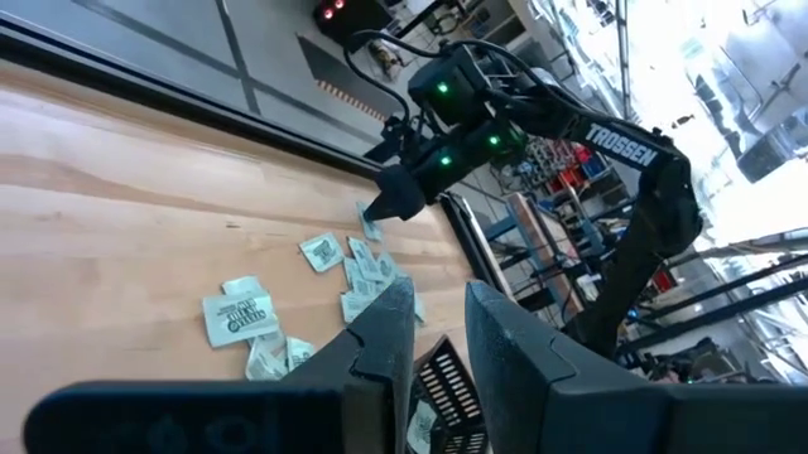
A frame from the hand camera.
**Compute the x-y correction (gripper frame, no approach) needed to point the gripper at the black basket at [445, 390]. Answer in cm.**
3.0 right and 25.2 down

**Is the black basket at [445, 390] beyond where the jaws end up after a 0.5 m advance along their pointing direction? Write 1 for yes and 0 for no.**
0

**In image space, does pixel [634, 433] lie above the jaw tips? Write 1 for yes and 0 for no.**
0

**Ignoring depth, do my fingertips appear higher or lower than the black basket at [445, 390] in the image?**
higher

